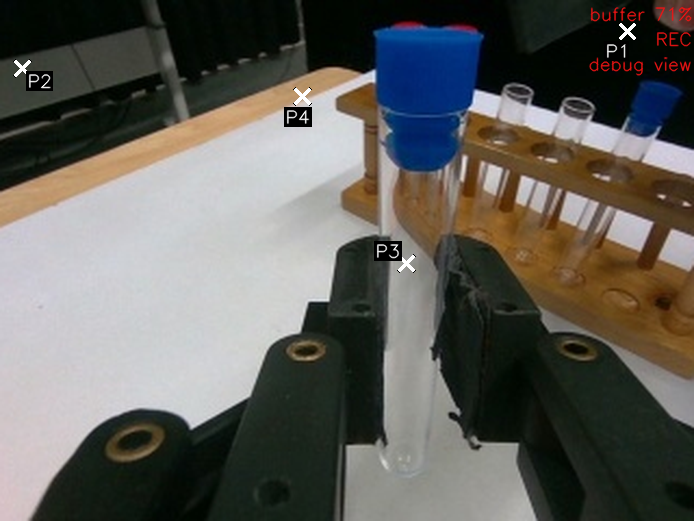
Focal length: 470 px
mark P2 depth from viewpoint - 56.3 in
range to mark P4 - 22.2 in
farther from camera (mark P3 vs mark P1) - Mark P1
